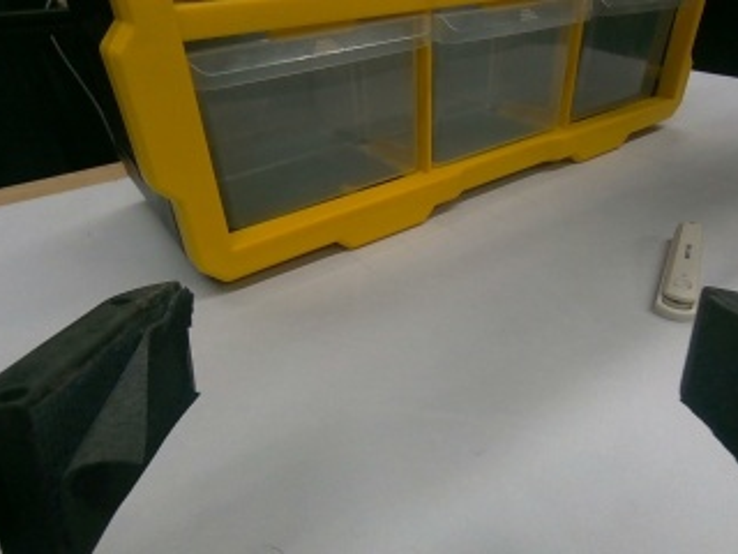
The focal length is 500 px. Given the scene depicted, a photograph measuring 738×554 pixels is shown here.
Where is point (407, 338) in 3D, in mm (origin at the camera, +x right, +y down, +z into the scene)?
(16, 25, 208)

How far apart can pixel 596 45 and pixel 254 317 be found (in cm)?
28.1

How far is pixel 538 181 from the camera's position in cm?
33.4

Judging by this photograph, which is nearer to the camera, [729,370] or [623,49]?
[729,370]

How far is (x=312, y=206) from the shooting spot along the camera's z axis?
0.256m

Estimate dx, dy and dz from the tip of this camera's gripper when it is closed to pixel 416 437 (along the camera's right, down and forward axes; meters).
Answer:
(0.002, 0.046, 0.052)

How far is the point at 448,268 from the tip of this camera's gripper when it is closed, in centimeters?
14.1

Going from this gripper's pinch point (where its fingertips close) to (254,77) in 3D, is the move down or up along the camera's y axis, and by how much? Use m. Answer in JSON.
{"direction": "up", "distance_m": 0.087}

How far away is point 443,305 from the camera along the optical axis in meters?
0.226

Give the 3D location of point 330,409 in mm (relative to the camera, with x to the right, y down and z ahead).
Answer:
(-13, 47, 178)

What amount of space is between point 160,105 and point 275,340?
0.100 metres

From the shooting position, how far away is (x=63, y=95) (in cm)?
96.3

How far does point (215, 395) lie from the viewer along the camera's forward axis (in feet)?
0.612

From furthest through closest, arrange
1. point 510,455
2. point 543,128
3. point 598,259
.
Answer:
point 543,128
point 598,259
point 510,455

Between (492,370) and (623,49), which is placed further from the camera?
(623,49)

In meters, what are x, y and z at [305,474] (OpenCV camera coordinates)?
(-0.020, 0.061, 0.156)

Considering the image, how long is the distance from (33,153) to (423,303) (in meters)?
1.034

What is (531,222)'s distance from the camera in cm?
28.7

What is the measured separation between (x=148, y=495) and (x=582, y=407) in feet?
0.471

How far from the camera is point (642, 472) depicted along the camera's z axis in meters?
0.149

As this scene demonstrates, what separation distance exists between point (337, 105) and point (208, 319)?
11.6 centimetres

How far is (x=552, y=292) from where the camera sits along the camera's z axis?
0.750ft

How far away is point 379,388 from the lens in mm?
185

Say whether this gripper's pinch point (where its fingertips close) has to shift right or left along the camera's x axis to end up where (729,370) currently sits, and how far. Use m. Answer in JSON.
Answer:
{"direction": "right", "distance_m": 0.044}

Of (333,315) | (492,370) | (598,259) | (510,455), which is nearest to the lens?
(510,455)

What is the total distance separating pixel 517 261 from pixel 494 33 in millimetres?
120
